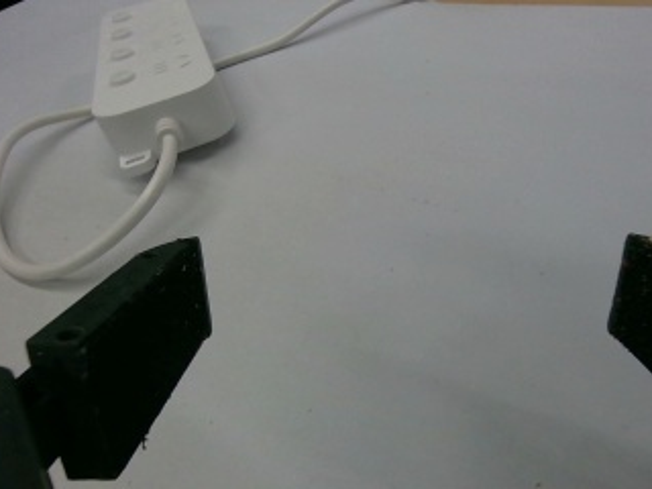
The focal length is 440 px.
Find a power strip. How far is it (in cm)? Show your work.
Position in the image: (157, 84)
Endpoints: (92, 107), (208, 57)
Span in pixels = √((208 - 92)² + (107 - 57)²) = 126 px
Real span ≈ 7.1 cm
Depth = focal length × real span / span in pixels = 440 × 7.1 / 126 = 24.8 cm
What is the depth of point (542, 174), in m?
0.217
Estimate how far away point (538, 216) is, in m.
0.196
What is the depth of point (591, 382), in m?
0.140
